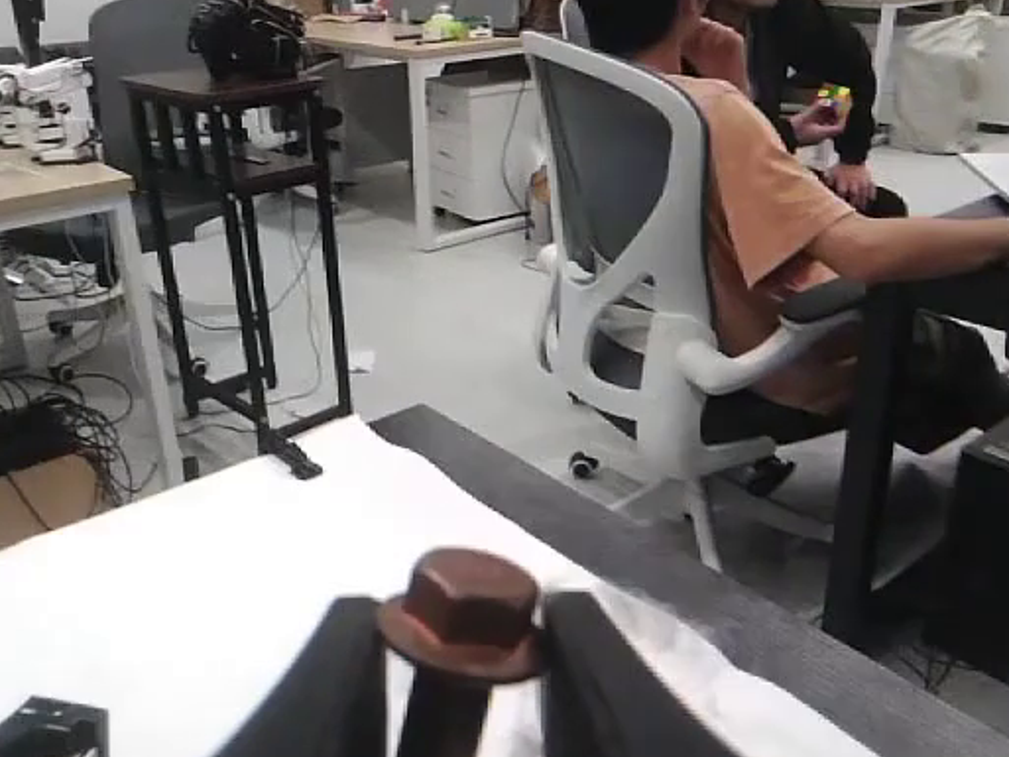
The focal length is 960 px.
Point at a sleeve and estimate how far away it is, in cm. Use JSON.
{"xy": [777, 205], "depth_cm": 125.4}
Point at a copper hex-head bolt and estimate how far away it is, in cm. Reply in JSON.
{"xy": [463, 622], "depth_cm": 10.5}
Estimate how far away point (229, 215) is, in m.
2.154
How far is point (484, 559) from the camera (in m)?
0.113
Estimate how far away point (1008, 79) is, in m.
4.356
